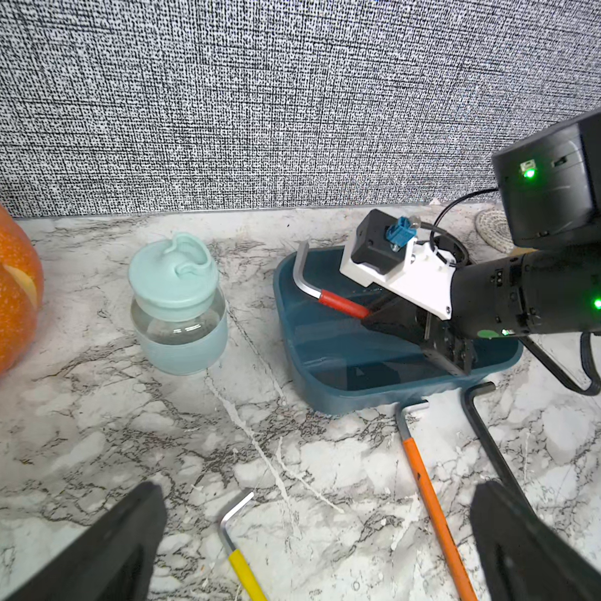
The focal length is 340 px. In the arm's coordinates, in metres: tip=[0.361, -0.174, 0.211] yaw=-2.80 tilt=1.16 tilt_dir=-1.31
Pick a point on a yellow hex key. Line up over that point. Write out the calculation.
Yellow hex key: at (247, 576)
Going straight down, the gripper lands at: (263, 560)
Error right in the picture ≈ -0.012 m
Error up in the picture ≈ -0.010 m
Picture right, in the arm's axes = (cos(yaw), sin(yaw)) = (cos(-2.80), sin(-2.80)) = (-0.942, -0.335)
Picture up, in the arm's axes = (-sin(yaw), cos(yaw)) = (0.335, -0.942)
Move = error right · picture right + error up · picture up = -0.012 · (-0.942, -0.335) + (-0.010) · (0.335, -0.942) = (0.008, 0.013) m
New position = tip + move = (0.361, -0.174) + (0.008, 0.013) = (0.369, -0.161) m
Length of the move = √(0.008² + 0.013²) = 0.015 m
Lined up already (within 0.02 m)? 0.015 < 0.02, so yes
